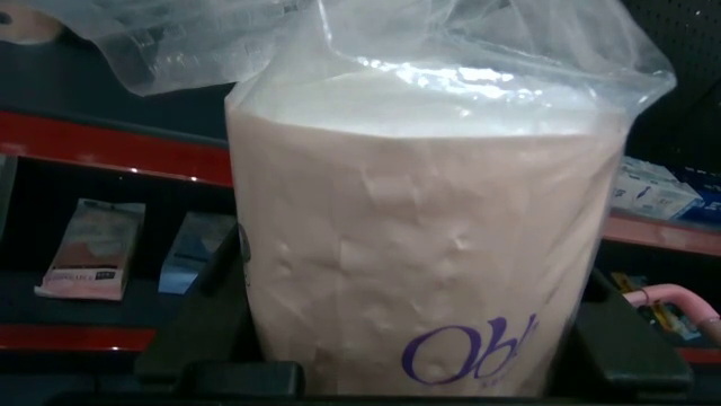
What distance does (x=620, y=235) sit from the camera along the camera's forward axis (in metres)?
0.533

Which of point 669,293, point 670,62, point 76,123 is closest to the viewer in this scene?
point 76,123

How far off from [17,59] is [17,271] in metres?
0.419

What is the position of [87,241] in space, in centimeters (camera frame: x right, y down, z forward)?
(-46.0, 6.6, 61.3)

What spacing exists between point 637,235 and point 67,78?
738mm

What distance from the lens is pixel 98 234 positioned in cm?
62.8

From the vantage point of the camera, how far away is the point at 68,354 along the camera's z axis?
56.8 cm

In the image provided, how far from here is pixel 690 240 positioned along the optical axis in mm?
579

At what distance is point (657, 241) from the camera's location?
55.6cm

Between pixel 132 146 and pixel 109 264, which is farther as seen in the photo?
pixel 109 264

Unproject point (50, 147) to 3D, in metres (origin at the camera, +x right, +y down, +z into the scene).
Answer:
(-0.270, -0.048, 0.316)

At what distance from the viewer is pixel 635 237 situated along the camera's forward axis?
0.543 meters

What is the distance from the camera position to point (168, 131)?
340 millimetres

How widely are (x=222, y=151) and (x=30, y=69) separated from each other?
0.660 feet

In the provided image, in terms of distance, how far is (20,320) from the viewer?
56.2cm

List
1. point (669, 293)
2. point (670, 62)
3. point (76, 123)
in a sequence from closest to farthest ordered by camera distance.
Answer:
1. point (76, 123)
2. point (669, 293)
3. point (670, 62)

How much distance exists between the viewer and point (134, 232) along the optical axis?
651 mm

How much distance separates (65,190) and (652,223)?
99.1cm

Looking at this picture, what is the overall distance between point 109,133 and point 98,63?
11.9cm

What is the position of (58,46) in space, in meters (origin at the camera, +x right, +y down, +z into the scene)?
(-0.324, -0.166, 0.390)

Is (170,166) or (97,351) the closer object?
(170,166)

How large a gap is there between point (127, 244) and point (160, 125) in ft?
1.271

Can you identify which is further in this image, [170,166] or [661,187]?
[661,187]
